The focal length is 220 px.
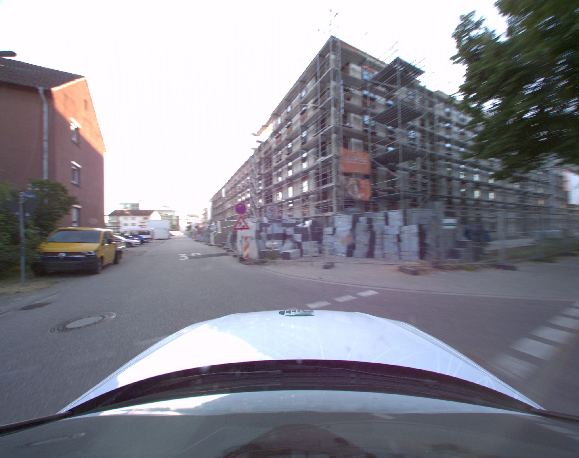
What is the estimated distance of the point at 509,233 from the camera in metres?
31.1

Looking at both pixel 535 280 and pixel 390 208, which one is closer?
pixel 535 280

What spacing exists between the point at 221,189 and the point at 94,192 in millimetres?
38801

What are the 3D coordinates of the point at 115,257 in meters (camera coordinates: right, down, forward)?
(-9.74, 1.63, 11.85)

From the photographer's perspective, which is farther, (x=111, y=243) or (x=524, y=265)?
(x=111, y=243)

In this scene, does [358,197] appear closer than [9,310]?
No

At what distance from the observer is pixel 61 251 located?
837cm

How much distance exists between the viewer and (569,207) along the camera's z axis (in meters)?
47.4

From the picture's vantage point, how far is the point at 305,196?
18.5m

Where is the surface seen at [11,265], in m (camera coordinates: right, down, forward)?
(-9.77, 1.29, 7.49)

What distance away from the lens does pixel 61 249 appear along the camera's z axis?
8451 mm

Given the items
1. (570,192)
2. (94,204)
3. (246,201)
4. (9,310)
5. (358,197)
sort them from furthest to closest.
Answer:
(570,192) > (246,201) > (94,204) > (358,197) > (9,310)

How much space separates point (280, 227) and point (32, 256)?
10.8m

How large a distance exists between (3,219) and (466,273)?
16.8 m

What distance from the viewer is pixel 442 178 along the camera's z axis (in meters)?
22.1

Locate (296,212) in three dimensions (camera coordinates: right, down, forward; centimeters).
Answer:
(29, -156, 2215)

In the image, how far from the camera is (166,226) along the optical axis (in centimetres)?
6794

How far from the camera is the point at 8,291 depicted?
6697 millimetres

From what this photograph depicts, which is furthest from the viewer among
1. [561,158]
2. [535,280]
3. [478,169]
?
[478,169]

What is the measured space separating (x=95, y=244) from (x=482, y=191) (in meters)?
37.9

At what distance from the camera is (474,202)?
26.6 metres

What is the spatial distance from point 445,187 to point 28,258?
30.9 metres

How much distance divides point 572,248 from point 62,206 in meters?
26.9
